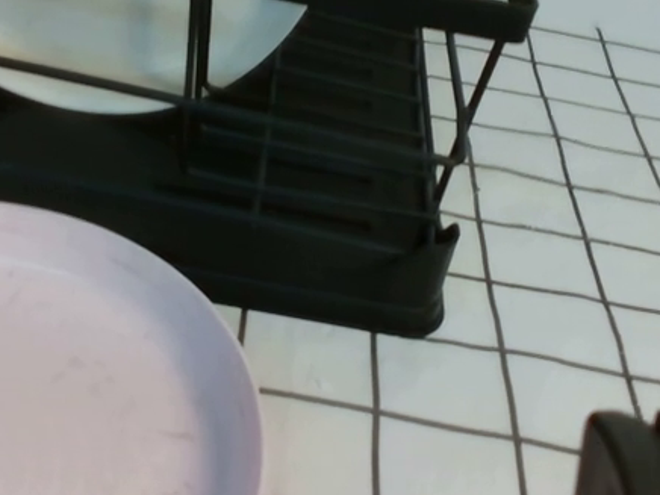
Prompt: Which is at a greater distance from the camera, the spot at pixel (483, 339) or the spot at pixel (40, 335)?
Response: spot at pixel (483, 339)

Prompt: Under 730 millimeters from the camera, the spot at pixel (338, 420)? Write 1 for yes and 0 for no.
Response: 1

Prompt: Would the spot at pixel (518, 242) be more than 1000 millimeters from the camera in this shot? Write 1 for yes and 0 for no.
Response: 0

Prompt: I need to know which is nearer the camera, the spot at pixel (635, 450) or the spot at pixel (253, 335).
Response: spot at pixel (635, 450)

